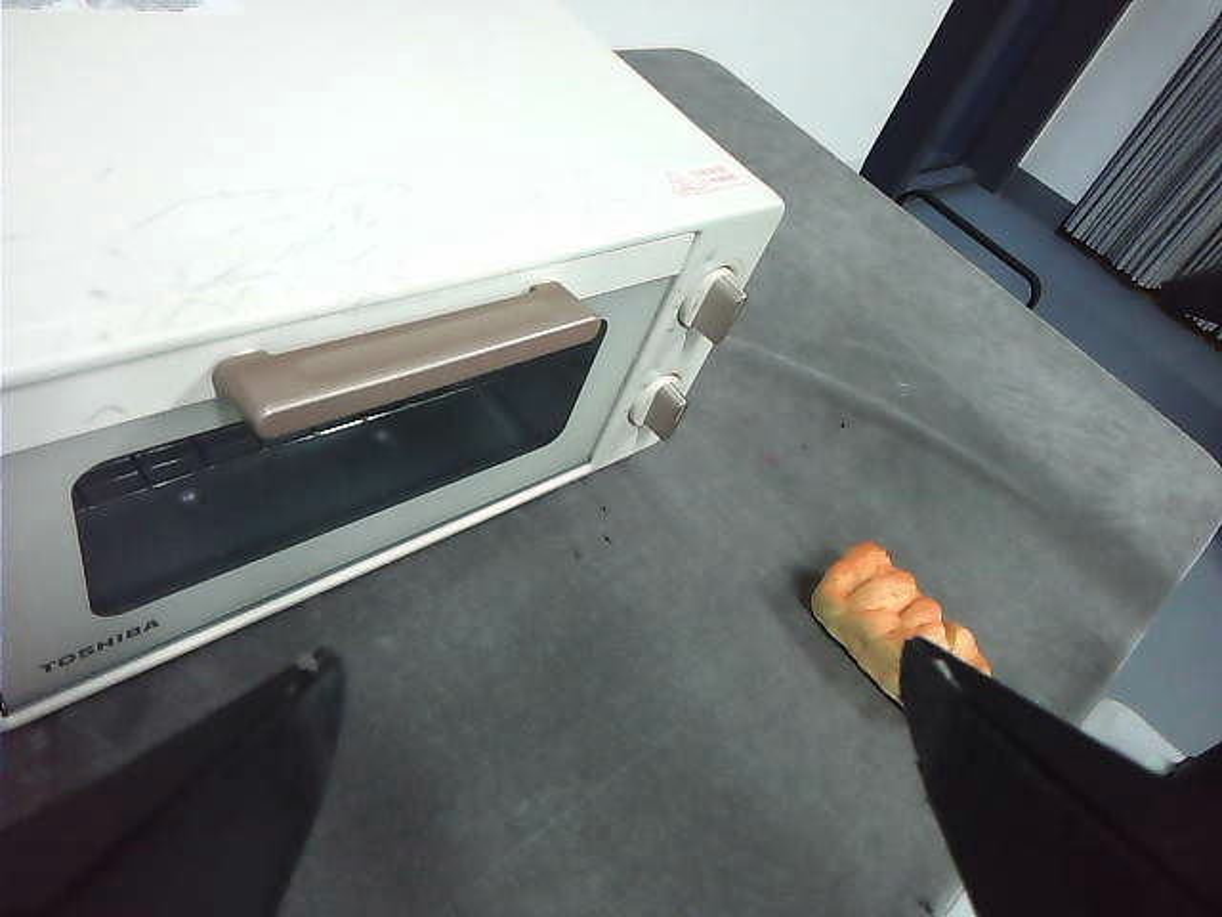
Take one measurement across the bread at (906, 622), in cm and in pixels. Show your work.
True size ≈ 5.8 cm
Edge pixels: (861, 668), (931, 598)
Apparent size = √((931 - 861)² + (668 - 598)²) = 99 px
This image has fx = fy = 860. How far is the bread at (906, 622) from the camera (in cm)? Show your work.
Depth = focal length × true size / apparent size = 860 × 5.8 / 99 = 50.4 cm
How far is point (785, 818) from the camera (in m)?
0.434
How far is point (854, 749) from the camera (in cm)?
47.6
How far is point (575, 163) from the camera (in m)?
0.377
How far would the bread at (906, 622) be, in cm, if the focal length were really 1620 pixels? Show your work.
Depth = focal length × true size / apparent size = 1620 × 5.8 / 99 = 94.9 cm
